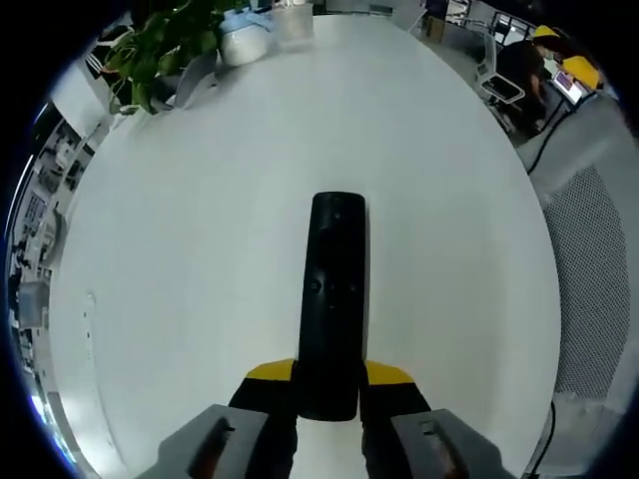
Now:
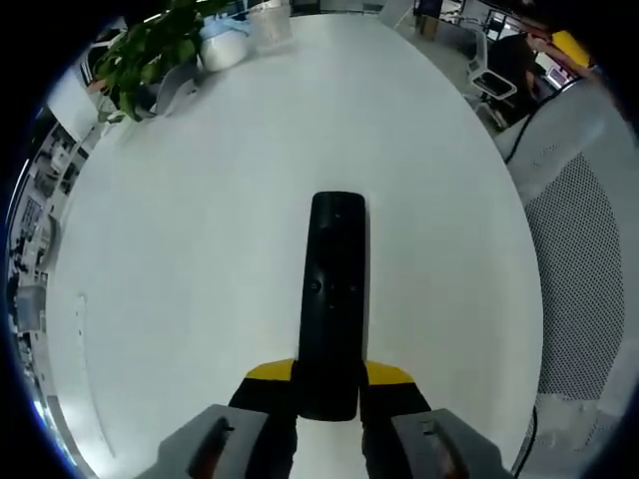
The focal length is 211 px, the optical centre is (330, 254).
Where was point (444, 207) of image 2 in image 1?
[482, 215]
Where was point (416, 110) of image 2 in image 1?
[449, 118]
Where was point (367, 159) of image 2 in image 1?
[413, 165]
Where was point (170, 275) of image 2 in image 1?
[204, 279]
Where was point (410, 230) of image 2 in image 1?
[456, 236]
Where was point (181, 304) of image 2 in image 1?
[219, 311]
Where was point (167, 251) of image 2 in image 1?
[199, 252]
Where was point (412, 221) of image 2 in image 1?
[457, 228]
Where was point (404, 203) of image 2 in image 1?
[450, 210]
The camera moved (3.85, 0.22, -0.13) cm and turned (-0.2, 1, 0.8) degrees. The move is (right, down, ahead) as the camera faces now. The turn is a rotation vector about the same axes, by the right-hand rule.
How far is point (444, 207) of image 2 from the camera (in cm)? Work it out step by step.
Same point in image 1: (482, 215)
Lens distortion: too large to triangulate
Depth by eye ≈ 15.6 cm
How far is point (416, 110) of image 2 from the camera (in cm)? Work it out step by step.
Same point in image 1: (449, 118)
Lens distortion: too large to triangulate
Depth by eye ≈ 19.6 cm
